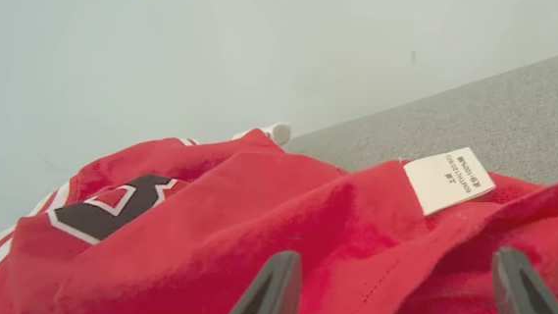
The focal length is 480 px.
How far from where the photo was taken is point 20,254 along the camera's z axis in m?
0.228

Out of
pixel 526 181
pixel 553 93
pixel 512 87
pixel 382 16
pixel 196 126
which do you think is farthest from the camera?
pixel 196 126

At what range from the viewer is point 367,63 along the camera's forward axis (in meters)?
0.593

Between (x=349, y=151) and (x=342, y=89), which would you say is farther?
(x=342, y=89)

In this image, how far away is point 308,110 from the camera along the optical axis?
646mm

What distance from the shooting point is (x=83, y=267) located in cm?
21.5

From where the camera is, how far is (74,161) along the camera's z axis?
0.819 metres

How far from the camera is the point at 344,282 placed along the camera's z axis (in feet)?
0.582

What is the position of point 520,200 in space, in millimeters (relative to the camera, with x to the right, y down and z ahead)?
(79, 12, 146)

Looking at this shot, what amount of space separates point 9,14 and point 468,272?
2.424 feet

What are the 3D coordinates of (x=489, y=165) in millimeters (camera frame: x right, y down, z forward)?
(113, 2, 246)

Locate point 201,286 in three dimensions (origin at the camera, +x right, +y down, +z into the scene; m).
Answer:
(-0.030, 0.050, 0.195)

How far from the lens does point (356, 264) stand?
0.179 metres

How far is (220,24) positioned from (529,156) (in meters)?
0.472

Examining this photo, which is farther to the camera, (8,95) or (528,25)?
(8,95)

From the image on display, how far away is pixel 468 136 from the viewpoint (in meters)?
0.288

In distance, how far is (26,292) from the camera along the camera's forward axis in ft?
0.696

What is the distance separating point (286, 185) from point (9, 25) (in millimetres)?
623

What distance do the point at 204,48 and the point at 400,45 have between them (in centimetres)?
24.2

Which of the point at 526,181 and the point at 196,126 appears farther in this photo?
the point at 196,126

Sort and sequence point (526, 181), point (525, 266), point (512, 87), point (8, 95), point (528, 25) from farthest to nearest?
point (8, 95), point (528, 25), point (512, 87), point (526, 181), point (525, 266)

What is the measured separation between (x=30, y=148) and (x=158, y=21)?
31.7 centimetres

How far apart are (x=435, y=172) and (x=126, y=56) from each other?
58.0 cm
